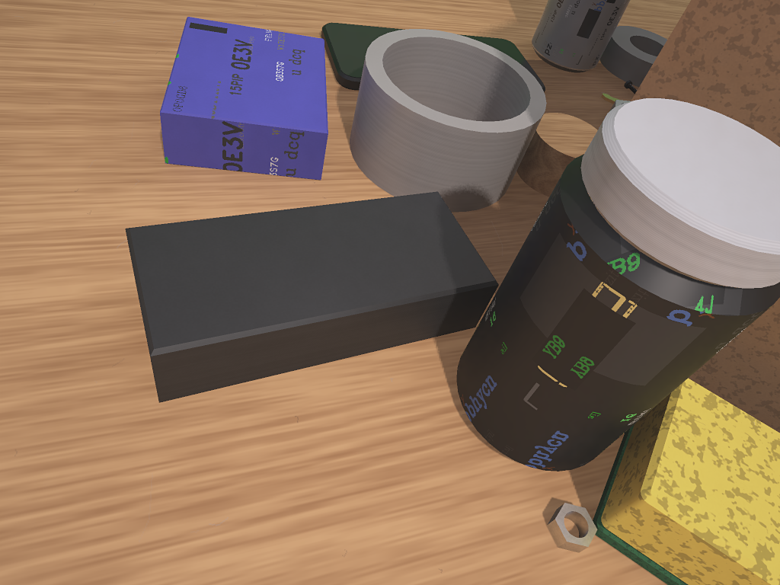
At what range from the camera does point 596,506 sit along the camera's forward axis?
0.199 metres

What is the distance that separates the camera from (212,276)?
189 mm

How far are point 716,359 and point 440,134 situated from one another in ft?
0.485

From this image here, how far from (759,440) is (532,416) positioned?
8.1 centimetres

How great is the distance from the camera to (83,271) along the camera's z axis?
0.216 meters

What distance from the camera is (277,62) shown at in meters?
0.288

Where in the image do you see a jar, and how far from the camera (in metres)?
(626, 282), 0.132 metres

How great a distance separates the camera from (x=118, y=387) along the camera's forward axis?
0.190 metres

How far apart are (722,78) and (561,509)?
14.7 cm

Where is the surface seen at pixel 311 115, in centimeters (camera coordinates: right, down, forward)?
(-3.7, -8.3, 26.5)

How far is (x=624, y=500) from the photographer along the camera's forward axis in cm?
17.8

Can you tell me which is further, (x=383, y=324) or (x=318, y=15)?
(x=318, y=15)

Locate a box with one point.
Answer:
[246, 101]

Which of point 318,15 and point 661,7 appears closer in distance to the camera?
point 318,15

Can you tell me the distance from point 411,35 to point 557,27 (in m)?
0.159

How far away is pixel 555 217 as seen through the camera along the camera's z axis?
0.148 meters

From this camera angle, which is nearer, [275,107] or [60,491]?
[60,491]

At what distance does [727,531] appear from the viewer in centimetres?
16.5

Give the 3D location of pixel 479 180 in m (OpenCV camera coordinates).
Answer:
(0.043, -0.055, 0.274)
